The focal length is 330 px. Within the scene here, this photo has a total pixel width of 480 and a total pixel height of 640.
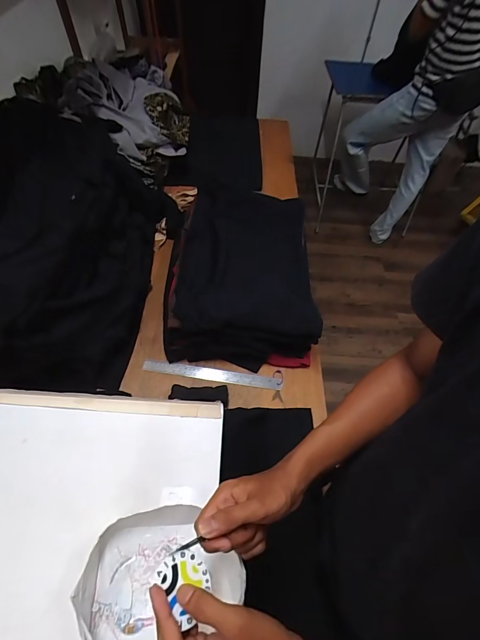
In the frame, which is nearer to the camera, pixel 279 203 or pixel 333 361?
pixel 279 203

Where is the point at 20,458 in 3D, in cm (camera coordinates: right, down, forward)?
(-33.0, 20.8, 50.2)

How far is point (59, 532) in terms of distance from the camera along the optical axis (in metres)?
0.454

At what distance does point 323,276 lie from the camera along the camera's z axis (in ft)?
6.725

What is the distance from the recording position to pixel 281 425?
720mm

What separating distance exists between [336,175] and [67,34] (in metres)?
1.742

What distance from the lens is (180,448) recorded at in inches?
20.85

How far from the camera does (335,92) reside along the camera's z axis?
2294 millimetres

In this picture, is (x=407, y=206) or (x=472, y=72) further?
(x=407, y=206)

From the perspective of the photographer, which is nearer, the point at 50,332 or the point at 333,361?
the point at 50,332

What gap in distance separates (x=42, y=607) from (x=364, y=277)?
2.049 m

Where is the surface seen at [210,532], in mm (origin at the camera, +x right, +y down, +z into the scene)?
(-30, 216, 340)

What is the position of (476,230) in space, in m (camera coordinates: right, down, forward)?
(0.214, -0.081, 0.303)

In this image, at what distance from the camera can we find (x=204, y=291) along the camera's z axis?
79.4 centimetres

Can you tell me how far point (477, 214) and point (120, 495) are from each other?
2.771m

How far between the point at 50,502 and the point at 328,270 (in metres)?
1.886

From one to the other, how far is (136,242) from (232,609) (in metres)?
0.815

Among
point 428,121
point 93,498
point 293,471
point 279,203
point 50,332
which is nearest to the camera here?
point 293,471

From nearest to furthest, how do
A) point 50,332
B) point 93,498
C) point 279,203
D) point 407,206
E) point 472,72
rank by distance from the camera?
point 93,498
point 50,332
point 279,203
point 472,72
point 407,206

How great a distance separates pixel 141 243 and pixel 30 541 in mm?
703

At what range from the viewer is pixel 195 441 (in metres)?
0.537

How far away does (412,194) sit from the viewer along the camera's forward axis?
6.589 feet

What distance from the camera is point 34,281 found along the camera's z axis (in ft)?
1.922
